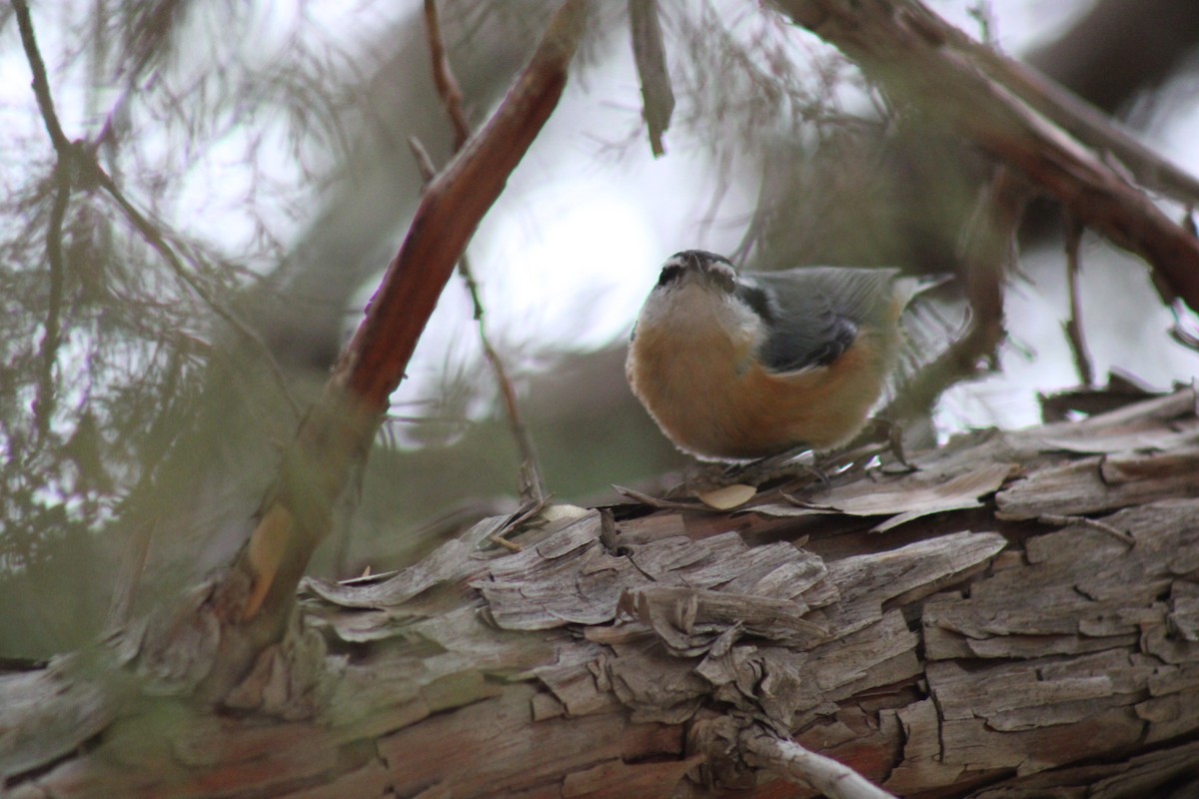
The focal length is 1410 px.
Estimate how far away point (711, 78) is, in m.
0.340
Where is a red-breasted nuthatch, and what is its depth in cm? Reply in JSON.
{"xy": [763, 354], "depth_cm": 35.1}
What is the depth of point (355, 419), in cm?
22.5
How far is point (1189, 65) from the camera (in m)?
0.496
